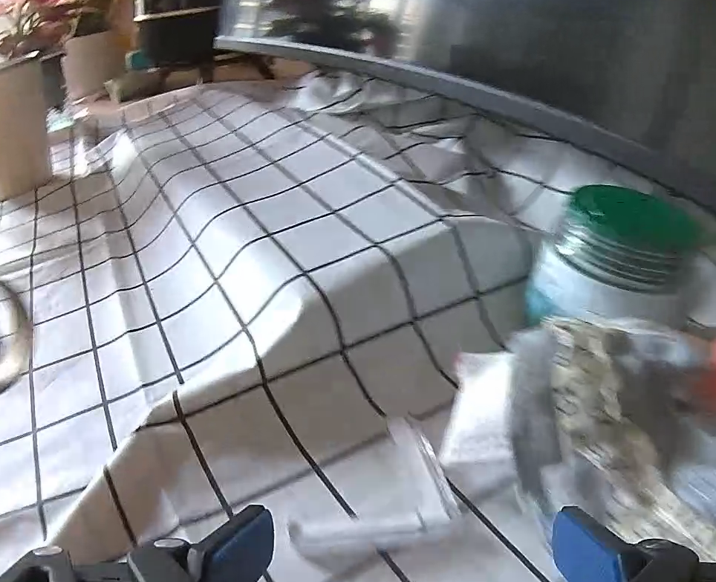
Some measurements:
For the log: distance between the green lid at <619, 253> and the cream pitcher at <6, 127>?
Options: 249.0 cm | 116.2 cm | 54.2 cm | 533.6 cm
54.2 cm

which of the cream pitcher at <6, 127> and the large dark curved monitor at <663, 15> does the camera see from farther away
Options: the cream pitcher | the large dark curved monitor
the cream pitcher

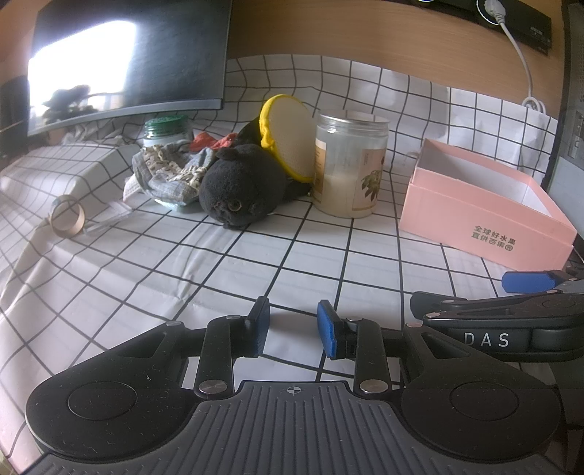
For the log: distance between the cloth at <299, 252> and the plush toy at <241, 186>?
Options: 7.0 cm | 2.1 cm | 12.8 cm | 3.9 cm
7.0 cm

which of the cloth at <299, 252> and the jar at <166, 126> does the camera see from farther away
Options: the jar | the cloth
the jar

